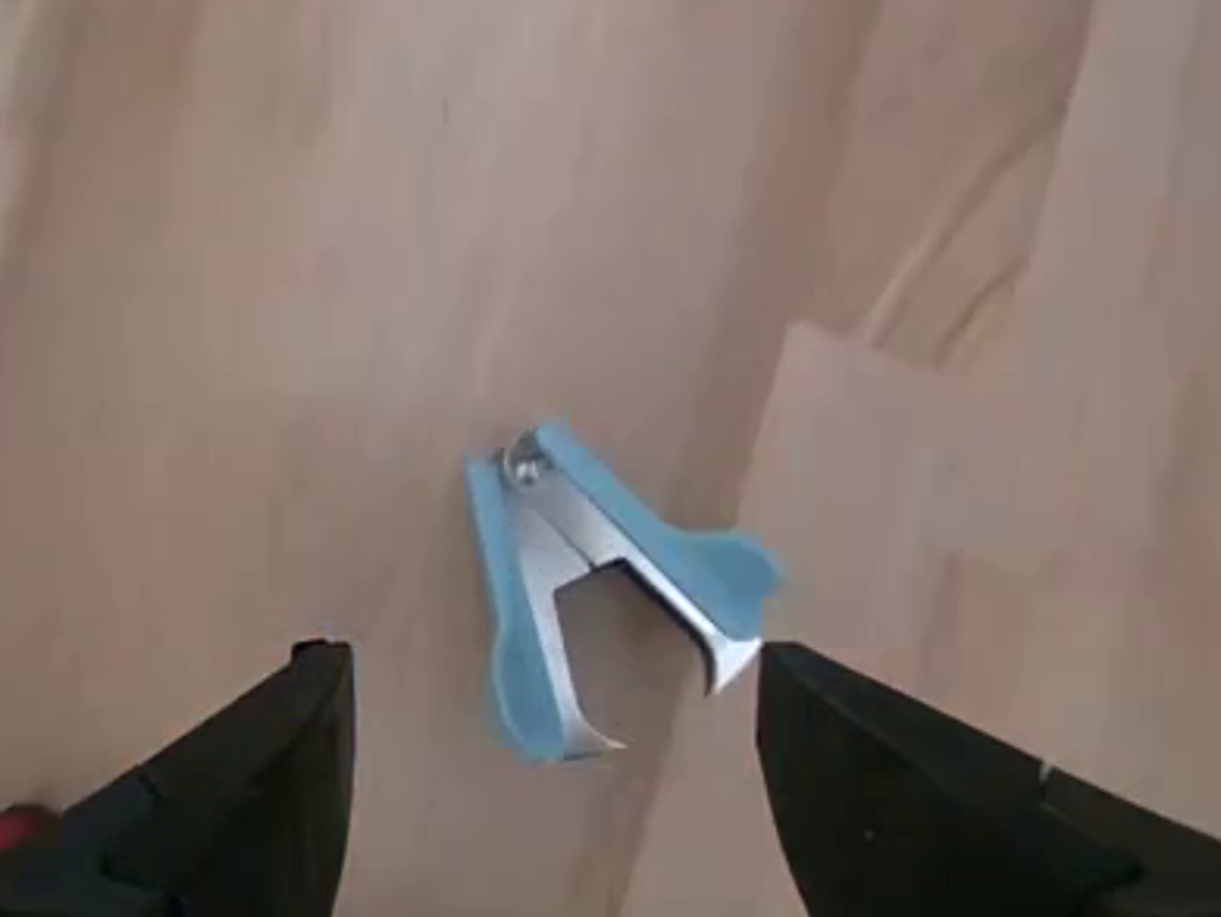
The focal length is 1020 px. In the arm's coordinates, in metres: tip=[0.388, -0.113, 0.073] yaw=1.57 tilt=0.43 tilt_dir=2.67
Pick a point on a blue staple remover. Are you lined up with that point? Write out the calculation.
Blue staple remover: pixel (565, 517)
Spot straight below the gripper: (443, 639)
Offset right in the image ≈ 0.019 m
Offset up in the image ≈ 0.022 m
Image right, in the arm's axes = (cos(yaw), sin(yaw)) = (cos(1.57), sin(1.57)) = (0.001, 1.000)
Image up, in the arm's axes = (-sin(yaw), cos(yaw)) = (-1.000, 0.001)
Move = offset right · image right + offset up · image up = 0.019 · (0.001, 1.000) + 0.022 · (-1.000, 0.001) = (-0.022, 0.019) m
Target = tip + move = (0.388, -0.113) + (-0.022, 0.019) = (0.366, -0.094) m
Distance to move = √((-0.022)² + 0.019²) = 0.029 m
Lined up (within 0.02 m)? 0.029 ≥ 0.02, so no
